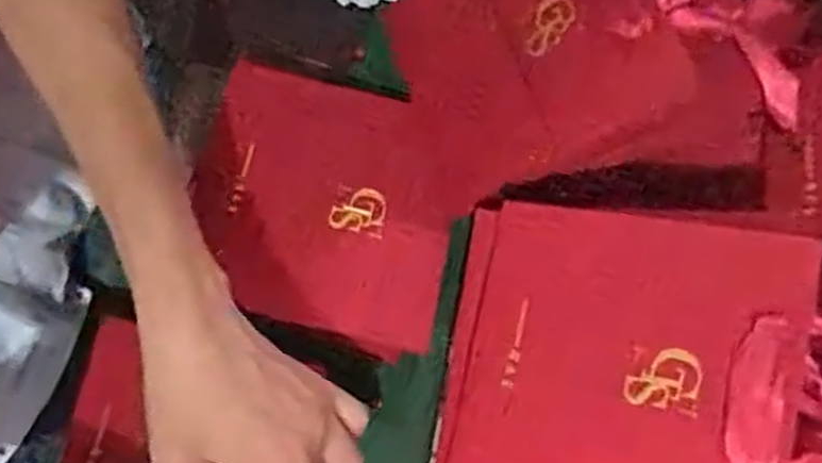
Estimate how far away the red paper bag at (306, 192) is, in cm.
47.3
